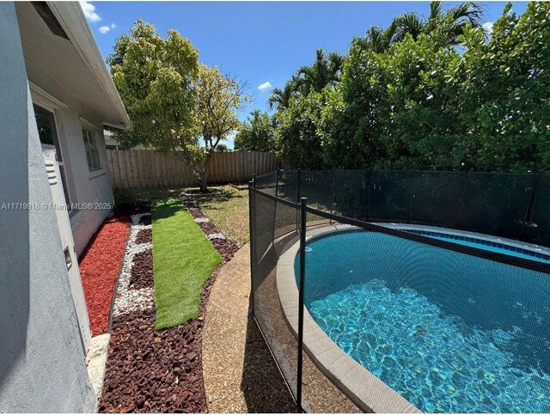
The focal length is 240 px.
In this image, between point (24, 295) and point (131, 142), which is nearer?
point (24, 295)

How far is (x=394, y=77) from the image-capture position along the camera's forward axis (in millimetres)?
7344

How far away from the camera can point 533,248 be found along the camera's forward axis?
5.53 m

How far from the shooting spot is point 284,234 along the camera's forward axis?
459 cm

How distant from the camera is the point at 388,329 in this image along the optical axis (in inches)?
131

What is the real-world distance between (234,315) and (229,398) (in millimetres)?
1123

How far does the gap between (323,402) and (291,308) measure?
1.21 metres

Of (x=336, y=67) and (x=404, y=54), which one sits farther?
(x=336, y=67)

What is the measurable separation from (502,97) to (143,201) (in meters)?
12.4

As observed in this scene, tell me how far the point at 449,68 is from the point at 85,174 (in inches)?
386

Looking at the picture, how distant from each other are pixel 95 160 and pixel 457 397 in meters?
10.7

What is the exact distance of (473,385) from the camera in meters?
2.57

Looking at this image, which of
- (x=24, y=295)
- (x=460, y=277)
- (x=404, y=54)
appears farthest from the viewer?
(x=404, y=54)

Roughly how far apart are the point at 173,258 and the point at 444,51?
341 inches

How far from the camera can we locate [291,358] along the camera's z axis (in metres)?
2.38

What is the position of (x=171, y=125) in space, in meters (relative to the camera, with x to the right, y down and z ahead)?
(-4.60, -3.66, 10.46)

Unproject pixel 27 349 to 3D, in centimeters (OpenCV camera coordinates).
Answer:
(-136, 78, 130)

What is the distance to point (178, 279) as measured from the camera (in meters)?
3.99

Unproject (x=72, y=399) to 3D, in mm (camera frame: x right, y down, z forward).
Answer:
(-1427, 1357, 1662)

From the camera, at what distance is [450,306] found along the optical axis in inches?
108

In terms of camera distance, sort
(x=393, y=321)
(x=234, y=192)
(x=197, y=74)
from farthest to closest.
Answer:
(x=234, y=192) → (x=197, y=74) → (x=393, y=321)

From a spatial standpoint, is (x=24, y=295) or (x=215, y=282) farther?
(x=215, y=282)

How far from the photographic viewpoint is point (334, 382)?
7.52 feet
